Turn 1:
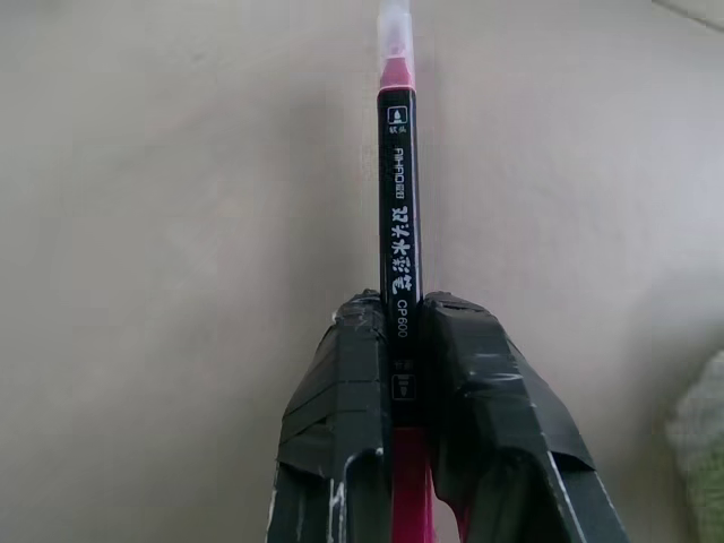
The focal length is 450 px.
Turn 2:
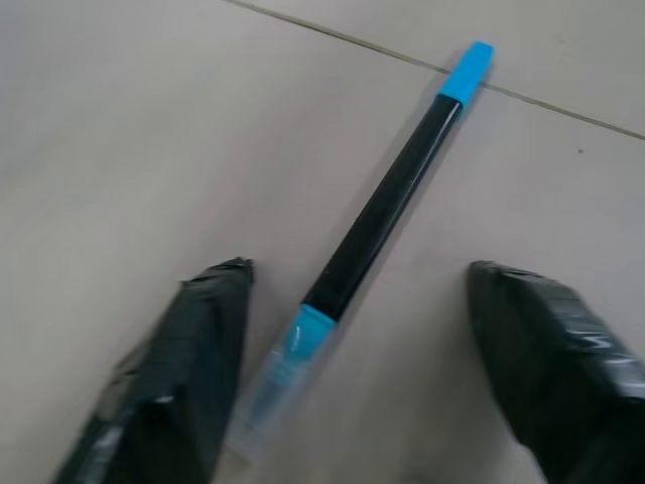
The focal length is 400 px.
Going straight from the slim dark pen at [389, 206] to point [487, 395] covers 2.0 inches.
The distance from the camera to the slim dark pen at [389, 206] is 4.2 inches.
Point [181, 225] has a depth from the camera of 4.4 inches.
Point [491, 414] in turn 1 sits 2.3 inches from the camera.
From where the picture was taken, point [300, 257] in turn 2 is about 4.2 inches away.
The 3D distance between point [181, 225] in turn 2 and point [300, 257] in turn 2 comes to 1.4 inches.
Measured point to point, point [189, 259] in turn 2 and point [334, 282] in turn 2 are 1.6 inches apart.
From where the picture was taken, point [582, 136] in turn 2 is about 5.0 inches away.
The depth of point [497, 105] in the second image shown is 5.2 inches.
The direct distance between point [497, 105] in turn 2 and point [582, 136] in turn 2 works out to 1.1 inches.
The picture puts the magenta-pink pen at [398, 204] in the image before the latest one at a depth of 3.7 inches.
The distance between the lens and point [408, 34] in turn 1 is 4.3 inches.
